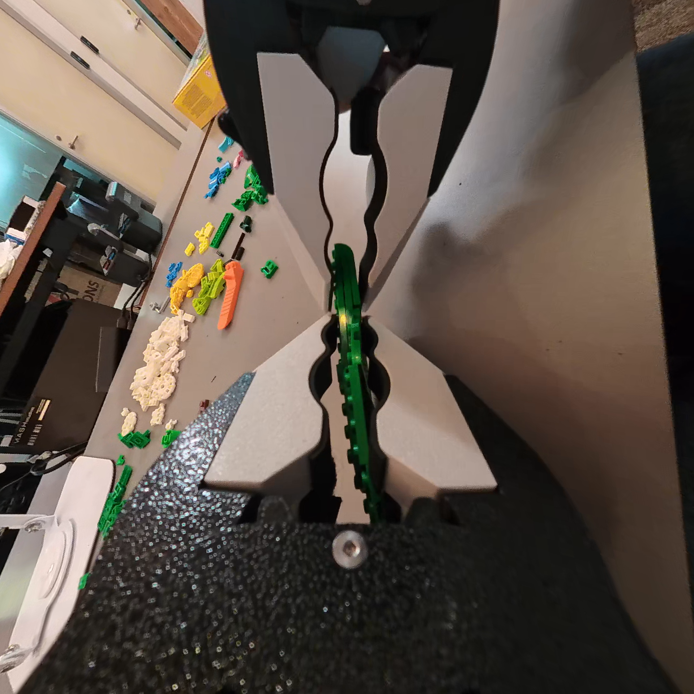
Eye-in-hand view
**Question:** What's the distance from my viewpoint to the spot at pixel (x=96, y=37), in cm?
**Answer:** 320.1 centimeters

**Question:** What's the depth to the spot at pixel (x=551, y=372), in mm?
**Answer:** 116 millimeters

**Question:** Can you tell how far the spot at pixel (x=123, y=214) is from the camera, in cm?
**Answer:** 50.9 centimeters

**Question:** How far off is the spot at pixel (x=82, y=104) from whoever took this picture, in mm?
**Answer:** 3126 millimeters

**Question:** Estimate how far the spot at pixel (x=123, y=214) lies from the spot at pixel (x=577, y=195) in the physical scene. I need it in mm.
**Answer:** 643 millimeters

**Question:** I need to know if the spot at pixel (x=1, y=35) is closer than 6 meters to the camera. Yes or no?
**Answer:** yes

